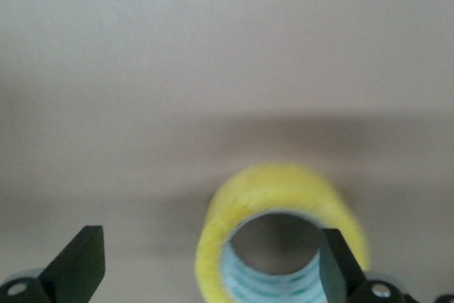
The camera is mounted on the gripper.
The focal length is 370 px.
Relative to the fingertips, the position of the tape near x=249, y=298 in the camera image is lower.
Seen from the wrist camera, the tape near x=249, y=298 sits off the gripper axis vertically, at 72mm down.
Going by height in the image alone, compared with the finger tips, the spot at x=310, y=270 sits lower.
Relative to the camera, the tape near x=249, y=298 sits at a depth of 233mm.
